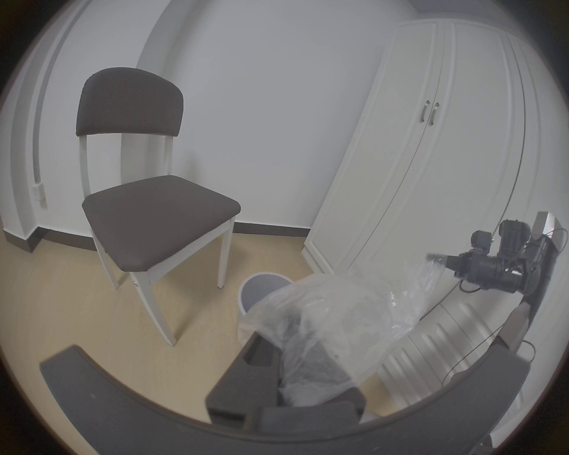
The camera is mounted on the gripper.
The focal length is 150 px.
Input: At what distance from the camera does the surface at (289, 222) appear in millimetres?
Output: 1222
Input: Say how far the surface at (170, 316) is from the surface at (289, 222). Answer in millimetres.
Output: 985
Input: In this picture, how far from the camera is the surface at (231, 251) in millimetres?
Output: 911
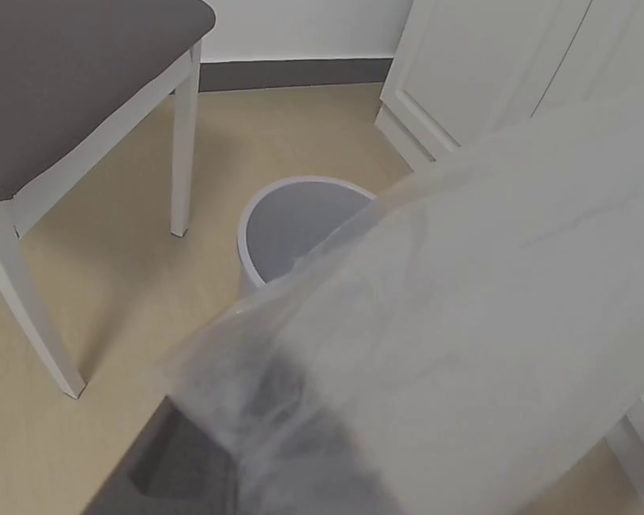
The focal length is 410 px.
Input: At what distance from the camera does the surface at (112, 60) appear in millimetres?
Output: 292
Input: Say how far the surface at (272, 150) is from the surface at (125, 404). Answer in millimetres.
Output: 633
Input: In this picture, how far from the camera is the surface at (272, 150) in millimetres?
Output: 946
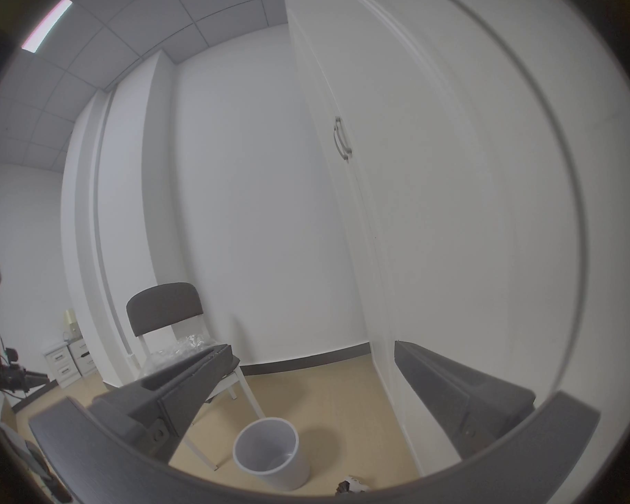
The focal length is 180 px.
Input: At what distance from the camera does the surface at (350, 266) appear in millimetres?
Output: 1039
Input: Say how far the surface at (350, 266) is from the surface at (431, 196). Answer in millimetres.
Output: 883
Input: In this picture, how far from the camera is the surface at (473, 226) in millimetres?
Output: 123
